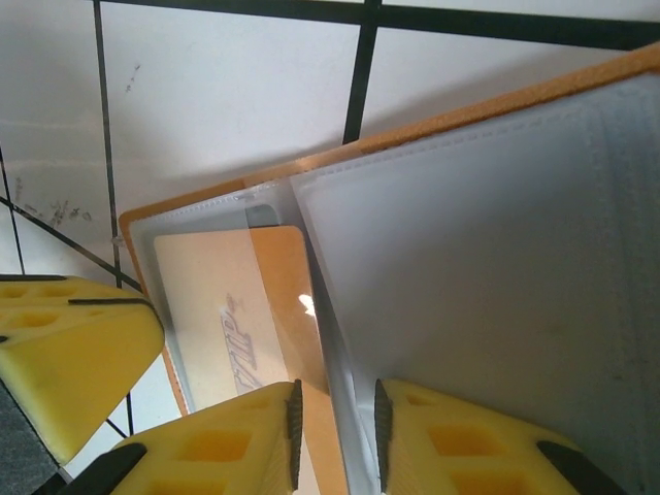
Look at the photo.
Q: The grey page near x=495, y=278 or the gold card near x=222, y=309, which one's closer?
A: the grey page
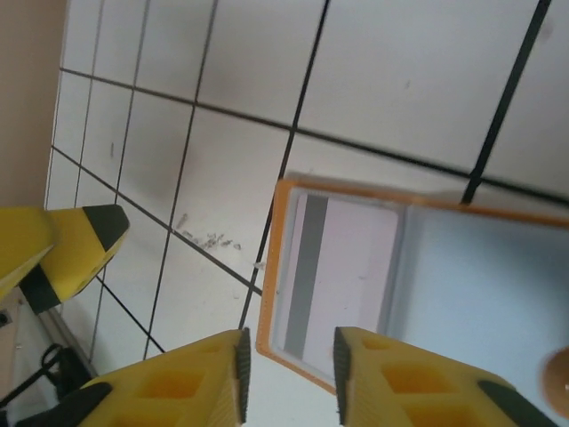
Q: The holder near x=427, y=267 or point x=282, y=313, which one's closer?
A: the holder near x=427, y=267
